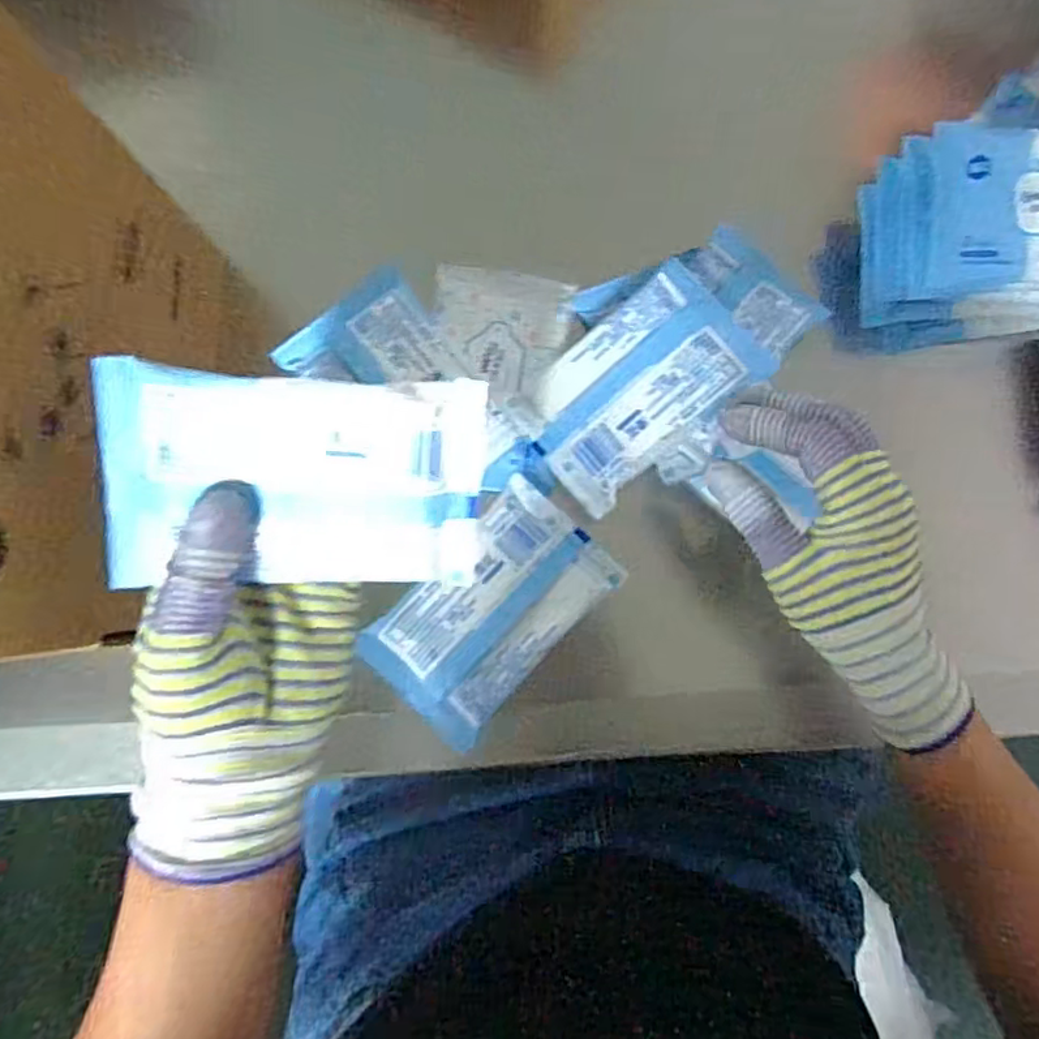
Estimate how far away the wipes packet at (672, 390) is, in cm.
41.3
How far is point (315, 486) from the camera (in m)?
0.28
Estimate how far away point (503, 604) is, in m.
0.40
